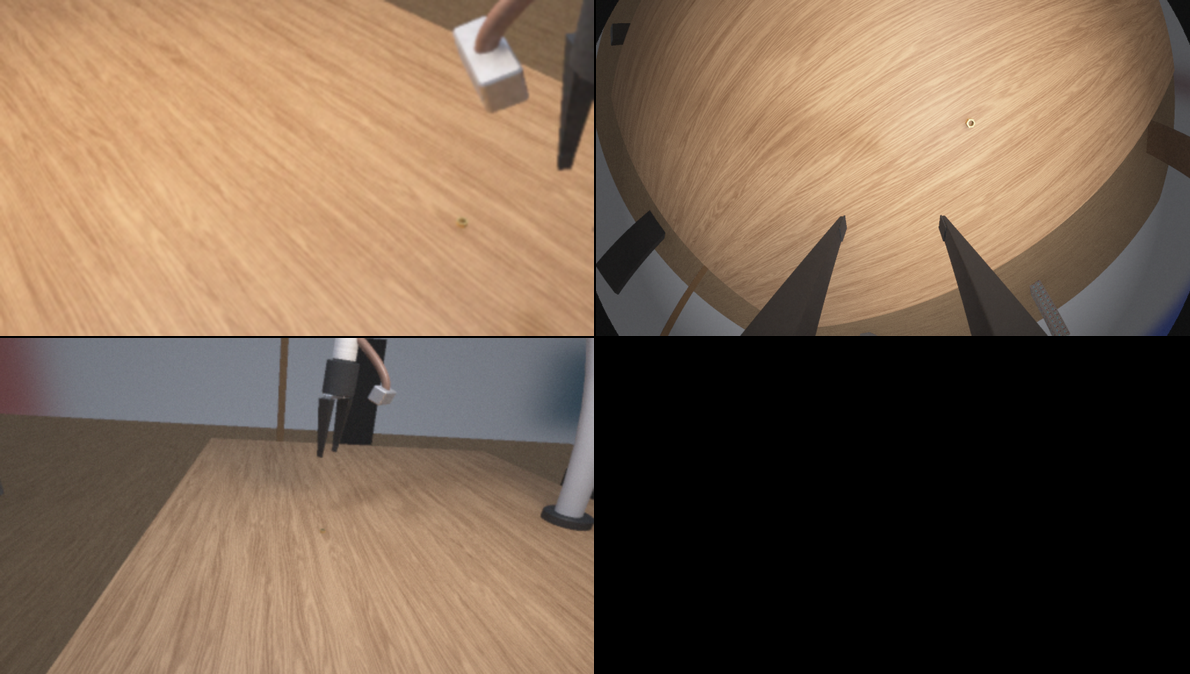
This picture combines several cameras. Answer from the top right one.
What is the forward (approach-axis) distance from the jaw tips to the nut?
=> 10.8 centimetres.
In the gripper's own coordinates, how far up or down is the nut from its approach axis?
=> Up 5.4 centimetres.
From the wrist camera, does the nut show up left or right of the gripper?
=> Right.
